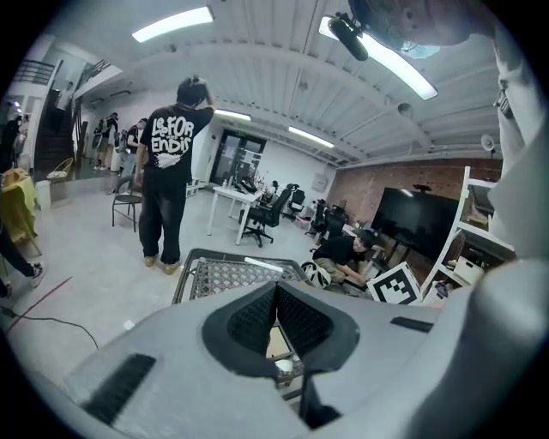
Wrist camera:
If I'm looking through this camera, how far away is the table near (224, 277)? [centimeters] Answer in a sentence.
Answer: The table near (224, 277) is at a depth of 50 cm.
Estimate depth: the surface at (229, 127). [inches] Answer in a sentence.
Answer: From the viewpoint of this photo, the surface at (229, 127) is 161 in away.
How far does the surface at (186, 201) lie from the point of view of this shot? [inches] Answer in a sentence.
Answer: Measured from the camera, the surface at (186, 201) is 115 in away.
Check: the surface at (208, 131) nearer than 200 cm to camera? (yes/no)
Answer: No.
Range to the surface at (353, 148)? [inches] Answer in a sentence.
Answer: From the viewpoint of this photo, the surface at (353, 148) is 121 in away.
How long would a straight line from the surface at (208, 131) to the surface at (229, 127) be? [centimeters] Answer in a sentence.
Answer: Going straight from the surface at (208, 131) to the surface at (229, 127) covers 84 cm.
